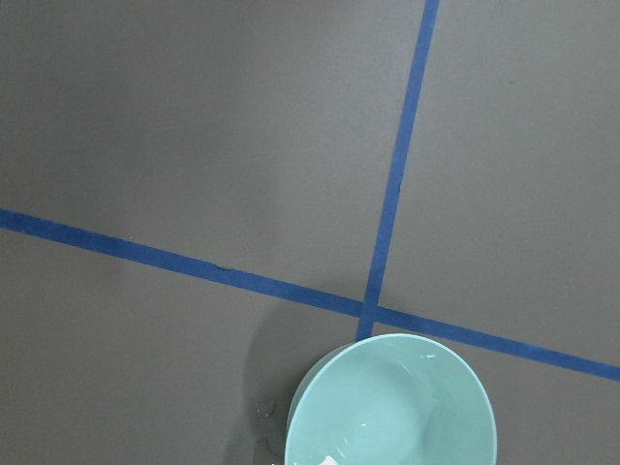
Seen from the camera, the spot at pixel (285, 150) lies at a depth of 27.7 cm.
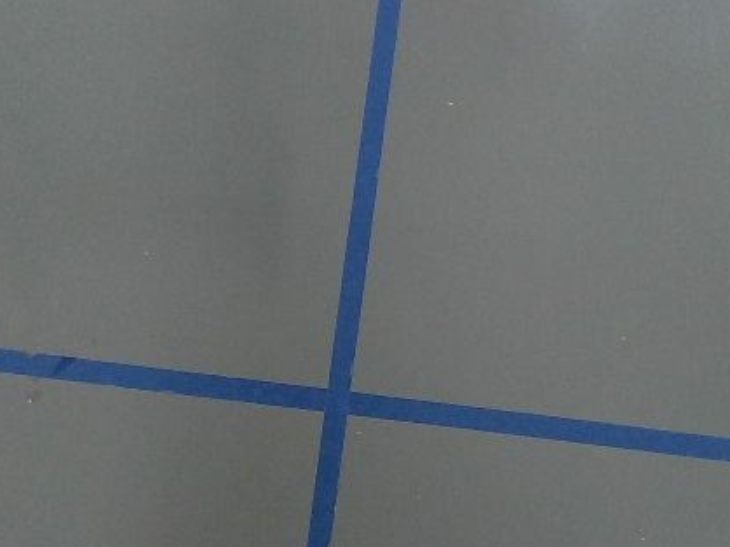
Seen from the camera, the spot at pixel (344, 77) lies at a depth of 36.4 cm.
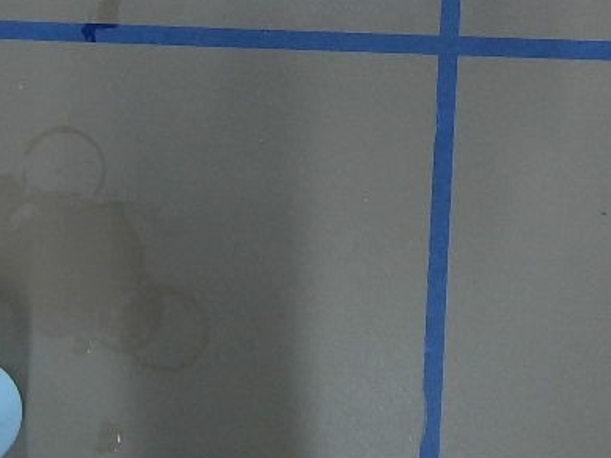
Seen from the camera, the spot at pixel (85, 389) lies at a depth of 39.3 cm.
